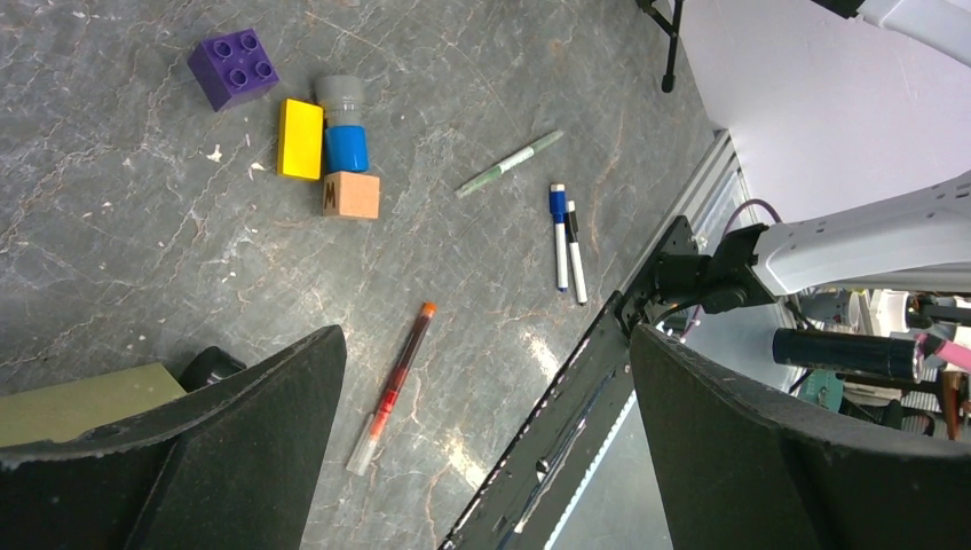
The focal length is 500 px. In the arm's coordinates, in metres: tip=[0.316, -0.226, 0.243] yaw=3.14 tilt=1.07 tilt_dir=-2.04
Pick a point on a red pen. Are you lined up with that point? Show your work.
Red pen: at (365, 447)
Where the gripper would land if lowered straight down: (266, 311)
Error right in the image ≈ 0.071 m
Error up in the image ≈ -0.106 m
Image right, in the arm's axes = (cos(yaw), sin(yaw)) = (cos(3.14), sin(3.14)) = (-1.000, 0.002)
Image up, in the arm's axes = (-sin(yaw), cos(yaw)) = (-0.002, -1.000)
Move = error right × image right + error up × image up = 0.071 × (-1.000, 0.002) + (-0.106) × (-0.002, -1.000) = (-0.071, 0.106) m
Goal = tip + move = (0.316, -0.226) + (-0.071, 0.106) = (0.245, -0.120) m
Distance to move = √((-0.071)² + 0.106²) = 0.128 m
Lined up (within 0.02 m)? 0.128 ≥ 0.02, so no
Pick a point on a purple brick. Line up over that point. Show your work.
Purple brick: at (230, 65)
Where the gripper would land if lowered straight down: (266, 311)
Error right in the image ≈ -0.032 m
Error up in the image ≈ 0.142 m
Image right, in the arm's axes = (cos(yaw), sin(yaw)) = (cos(3.14), sin(3.14)) = (-1.000, 0.002)
Image up, in the arm's axes = (-sin(yaw), cos(yaw)) = (-0.002, -1.000)
Move = error right × image right + error up × image up = -0.032 × (-1.000, 0.002) + 0.142 × (-0.002, -1.000) = (0.032, -0.142) m
Goal = tip + move = (0.316, -0.226) + (0.032, -0.142) = (0.348, -0.368) m
Distance to move = √(0.032² + (-0.142)²) = 0.146 m
Lined up before the move (within 0.02 m)? 0.146 ≥ 0.02, so no
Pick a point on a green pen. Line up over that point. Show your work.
Green pen: at (547, 140)
Where the gripper would land if lowered straight down: (266, 311)
Error right in the image ≈ 0.267 m
Error up in the image ≈ 0.163 m
Image right, in the arm's axes = (cos(yaw), sin(yaw)) = (cos(3.14), sin(3.14)) = (-1.000, 0.002)
Image up, in the arm's axes = (-sin(yaw), cos(yaw)) = (-0.002, -1.000)
Move = error right × image right + error up × image up = 0.267 × (-1.000, 0.002) + 0.163 × (-0.002, -1.000) = (-0.267, -0.162) m
Goal = tip + move = (0.316, -0.226) + (-0.267, -0.162) = (0.049, -0.388) m
Distance to move = √((-0.267)² + (-0.162)²) = 0.312 m
Lined up before the move (within 0.02 m)? 0.312 ≥ 0.02, so no
